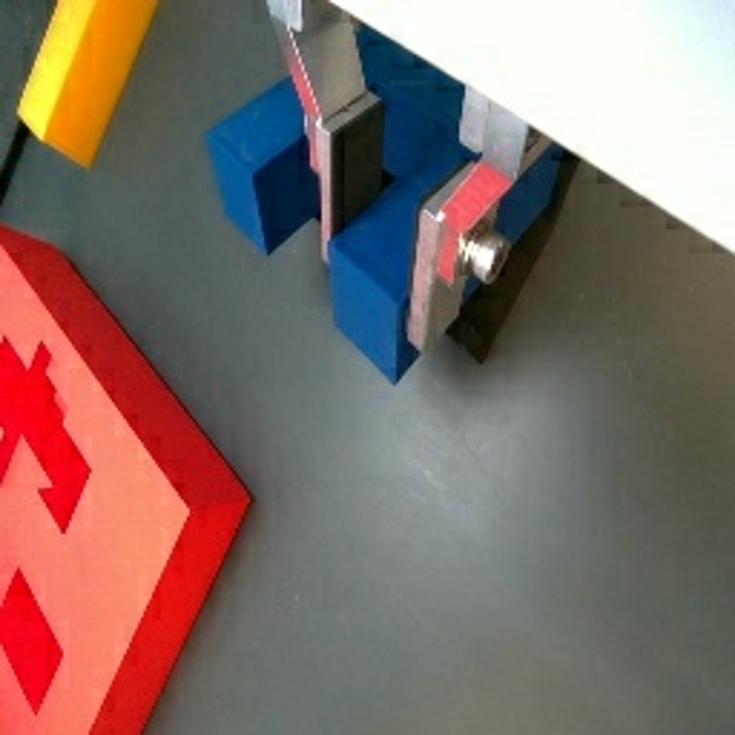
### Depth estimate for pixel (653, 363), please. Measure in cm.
19.0 centimetres.

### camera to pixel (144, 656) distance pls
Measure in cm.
23.9 centimetres.

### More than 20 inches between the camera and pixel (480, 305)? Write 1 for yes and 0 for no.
0

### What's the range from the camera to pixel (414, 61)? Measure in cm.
19.2 centimetres.

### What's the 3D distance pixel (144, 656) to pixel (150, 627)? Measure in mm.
20 millimetres.

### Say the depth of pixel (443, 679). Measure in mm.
213 millimetres.

